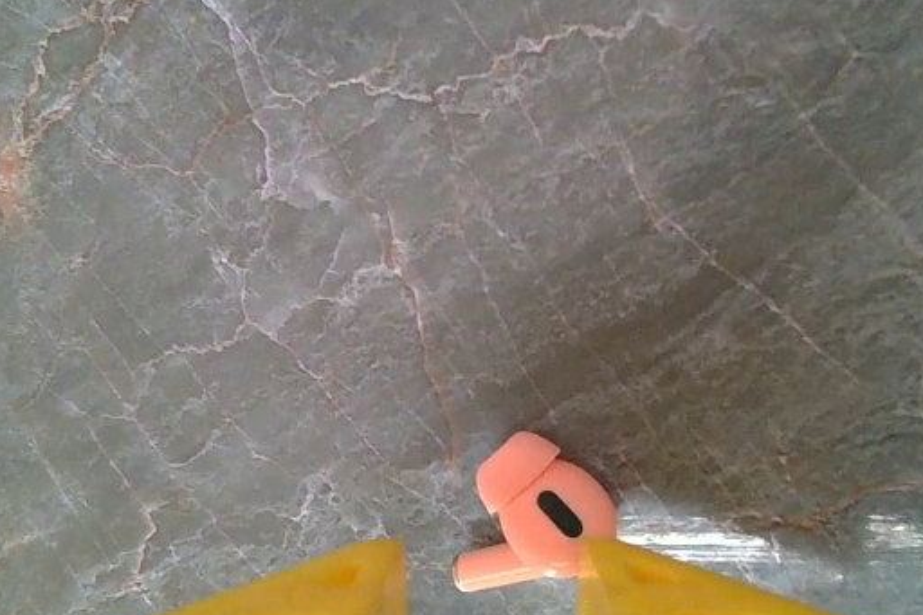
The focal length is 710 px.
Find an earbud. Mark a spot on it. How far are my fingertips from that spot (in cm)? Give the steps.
Where the fingertips would meet: pixel (493, 571), depth ≈ 9.3 cm
Earbud: pixel (548, 505), depth ≈ 10.3 cm
Ahead = object depth − fingertip depth = 10.3 − 9.3 = 1.0 cm
Right of the fingertips ≈ 0.8 cm
Down from the fingertips ≈ -0.6 cm
Straight-line distance = √(ahead² + right² + down²) = √(1.0² + 0.8² + (-0.6)²) = 1.4 cm
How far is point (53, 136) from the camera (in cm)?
12.7
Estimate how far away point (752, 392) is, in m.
0.093
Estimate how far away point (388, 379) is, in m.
0.114
